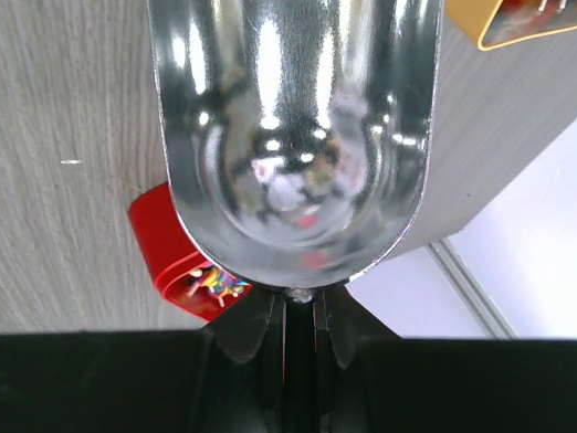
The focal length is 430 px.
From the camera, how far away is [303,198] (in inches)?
4.36

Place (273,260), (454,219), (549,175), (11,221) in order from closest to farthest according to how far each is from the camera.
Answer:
1. (273,260)
2. (11,221)
3. (549,175)
4. (454,219)

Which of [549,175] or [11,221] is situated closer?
[11,221]

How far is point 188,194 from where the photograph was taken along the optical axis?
0.109 meters

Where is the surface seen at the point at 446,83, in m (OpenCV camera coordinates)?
(0.121, -0.102, 0.324)

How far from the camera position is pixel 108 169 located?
0.237 metres

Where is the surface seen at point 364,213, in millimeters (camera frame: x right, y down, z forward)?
(20, -1, 112)

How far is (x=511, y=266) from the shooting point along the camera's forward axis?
693 mm

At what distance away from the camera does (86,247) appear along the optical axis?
288mm

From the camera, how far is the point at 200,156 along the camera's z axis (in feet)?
0.360

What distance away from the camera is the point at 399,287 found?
728 mm

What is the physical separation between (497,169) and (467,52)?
315 mm

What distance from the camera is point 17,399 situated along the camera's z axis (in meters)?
0.031

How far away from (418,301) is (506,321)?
15.8cm

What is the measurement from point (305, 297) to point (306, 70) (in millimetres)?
54

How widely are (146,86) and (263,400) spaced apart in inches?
6.79

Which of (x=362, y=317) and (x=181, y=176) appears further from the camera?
(x=181, y=176)

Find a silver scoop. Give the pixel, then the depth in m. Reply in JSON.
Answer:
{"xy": [291, 102], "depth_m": 0.106}
